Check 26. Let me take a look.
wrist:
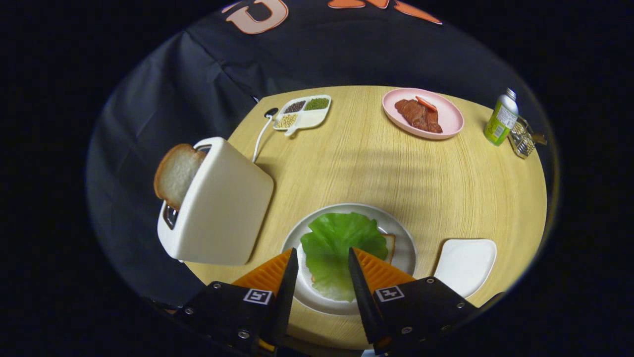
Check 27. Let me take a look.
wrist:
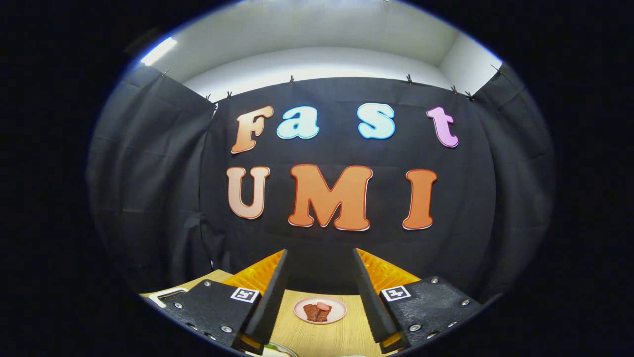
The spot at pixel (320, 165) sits 76 cm from the camera.
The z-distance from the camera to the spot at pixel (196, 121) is 88 cm.
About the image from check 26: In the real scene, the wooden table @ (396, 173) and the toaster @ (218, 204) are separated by 29 cm, point to point.
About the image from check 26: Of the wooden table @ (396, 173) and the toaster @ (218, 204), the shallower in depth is the toaster.
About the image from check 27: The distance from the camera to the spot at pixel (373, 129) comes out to 73 cm.
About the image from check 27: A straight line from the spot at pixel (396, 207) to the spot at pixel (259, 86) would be 133 cm long.
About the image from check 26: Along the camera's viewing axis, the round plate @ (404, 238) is 19 cm out.
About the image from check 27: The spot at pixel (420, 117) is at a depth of 70 cm.
